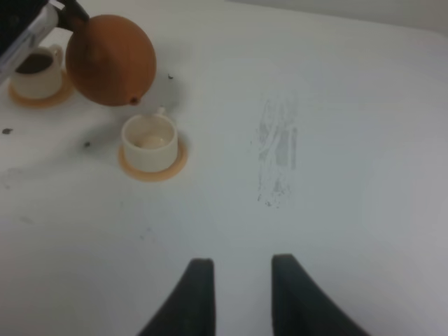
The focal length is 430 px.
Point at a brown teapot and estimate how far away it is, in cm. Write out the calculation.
Location: (110, 62)
Opposite edges: (110, 15), (110, 105)
Span in the image = 105 - 15 = 90 px
Actual span ≈ 8.3 cm
Distance = focal length · actual span / span in the image = 430 · 8.3 / 90 = 39.7 cm
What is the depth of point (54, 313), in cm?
8.8
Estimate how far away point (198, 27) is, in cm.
64.4
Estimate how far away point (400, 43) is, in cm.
66.1
